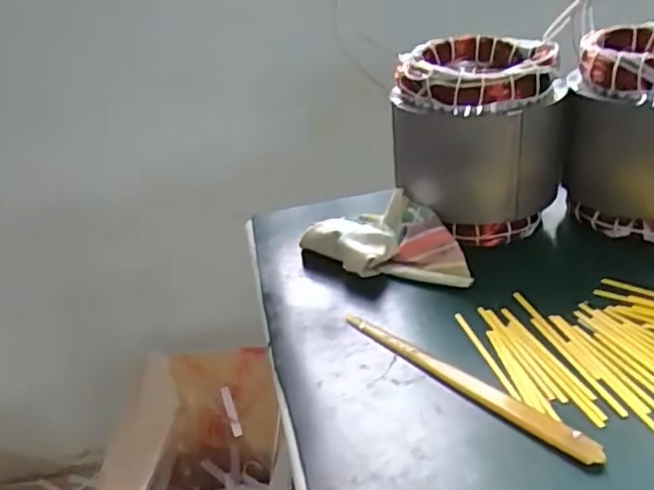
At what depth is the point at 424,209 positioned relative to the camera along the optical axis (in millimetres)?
570

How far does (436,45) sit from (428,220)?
187 mm

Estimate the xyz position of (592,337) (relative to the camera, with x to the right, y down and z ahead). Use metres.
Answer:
(0.196, 0.068, 0.462)

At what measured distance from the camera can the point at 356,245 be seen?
1.795ft

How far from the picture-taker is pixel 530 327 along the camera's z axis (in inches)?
18.71

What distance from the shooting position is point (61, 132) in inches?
59.42

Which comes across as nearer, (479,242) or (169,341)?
(479,242)

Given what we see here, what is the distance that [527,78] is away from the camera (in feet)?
1.71

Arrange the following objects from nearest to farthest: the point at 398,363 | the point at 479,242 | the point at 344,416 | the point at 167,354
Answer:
the point at 344,416
the point at 398,363
the point at 479,242
the point at 167,354

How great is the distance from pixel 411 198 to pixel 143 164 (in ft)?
3.82

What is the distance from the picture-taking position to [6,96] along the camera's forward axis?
4.616ft

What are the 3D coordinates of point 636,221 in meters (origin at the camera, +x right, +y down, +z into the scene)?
(0.277, -0.021, 0.558)

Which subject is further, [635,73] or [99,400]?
[99,400]

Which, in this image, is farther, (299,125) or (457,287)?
(299,125)

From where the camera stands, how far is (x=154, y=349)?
43.20 inches

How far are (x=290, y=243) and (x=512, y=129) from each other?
0.781 ft

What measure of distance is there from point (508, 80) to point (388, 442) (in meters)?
0.30

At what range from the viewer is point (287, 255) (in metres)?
0.60

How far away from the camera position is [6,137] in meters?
1.46

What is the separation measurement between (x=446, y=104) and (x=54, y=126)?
1.23m

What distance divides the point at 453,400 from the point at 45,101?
1318mm

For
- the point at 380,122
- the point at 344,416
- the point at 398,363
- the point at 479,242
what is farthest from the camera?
the point at 380,122

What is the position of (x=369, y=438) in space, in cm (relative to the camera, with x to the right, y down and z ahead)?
(2.8, 12.5, 40.3)
